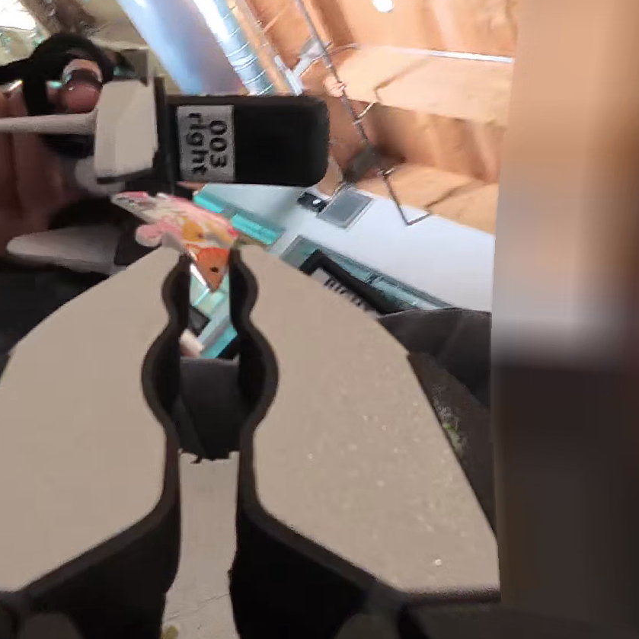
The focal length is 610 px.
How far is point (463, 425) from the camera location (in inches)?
3.43

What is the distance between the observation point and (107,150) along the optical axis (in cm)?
17.7

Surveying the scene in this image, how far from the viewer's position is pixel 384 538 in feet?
0.232

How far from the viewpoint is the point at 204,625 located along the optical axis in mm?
300

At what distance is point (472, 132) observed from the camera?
4607 millimetres

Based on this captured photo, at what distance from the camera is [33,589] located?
59 millimetres

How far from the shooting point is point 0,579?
0.196 feet

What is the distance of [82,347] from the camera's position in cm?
9.1
